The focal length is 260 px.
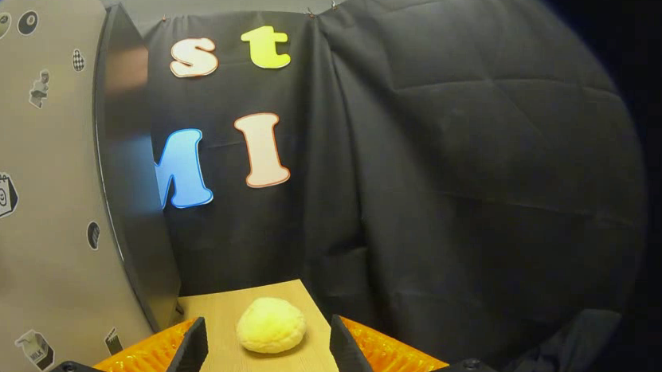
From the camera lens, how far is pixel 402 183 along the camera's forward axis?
765 mm

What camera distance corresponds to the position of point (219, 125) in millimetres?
824

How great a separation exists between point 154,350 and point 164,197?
79.8cm

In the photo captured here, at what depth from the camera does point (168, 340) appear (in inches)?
3.44

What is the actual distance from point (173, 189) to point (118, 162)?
1.432 feet

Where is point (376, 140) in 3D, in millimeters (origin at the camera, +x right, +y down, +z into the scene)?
(153, -169, 823)

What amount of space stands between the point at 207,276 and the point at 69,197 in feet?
2.302

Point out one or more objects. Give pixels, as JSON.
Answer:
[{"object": "cabinet door", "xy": [26, 186]}]

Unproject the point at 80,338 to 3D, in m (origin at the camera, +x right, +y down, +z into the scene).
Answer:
(-0.258, 0.183, 0.121)

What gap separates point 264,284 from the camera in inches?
34.51

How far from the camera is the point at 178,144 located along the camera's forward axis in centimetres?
74.9

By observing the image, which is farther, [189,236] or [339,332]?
[189,236]

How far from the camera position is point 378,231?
81.9 centimetres

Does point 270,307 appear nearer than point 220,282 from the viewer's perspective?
Yes

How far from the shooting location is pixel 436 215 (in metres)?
0.687

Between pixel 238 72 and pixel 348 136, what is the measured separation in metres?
0.503

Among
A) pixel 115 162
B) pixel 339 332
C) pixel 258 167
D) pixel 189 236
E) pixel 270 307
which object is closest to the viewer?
pixel 339 332

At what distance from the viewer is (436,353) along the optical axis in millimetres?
607
